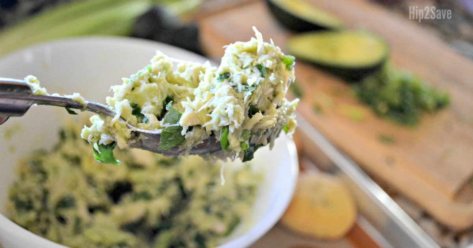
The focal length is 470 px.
> What's the spatial distance between the avocado half at (341, 52) and the mashed avocado at (204, 101) in inches? Spell it out.
nine inches
> Longest visible extent of the avocado half at (341, 52) in inches? Spell it out.
three inches
